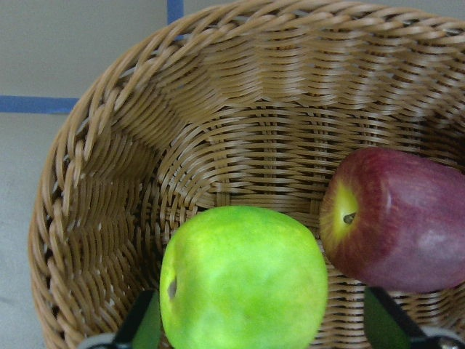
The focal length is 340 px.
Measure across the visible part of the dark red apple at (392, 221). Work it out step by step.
Physical size: about 7.2 cm
Endpoints: (392, 150), (392, 290)
Size in pixels = 290 - 150 = 140 px
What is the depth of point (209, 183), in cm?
20.7
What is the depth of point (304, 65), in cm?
17.9
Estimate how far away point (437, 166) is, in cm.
17.0
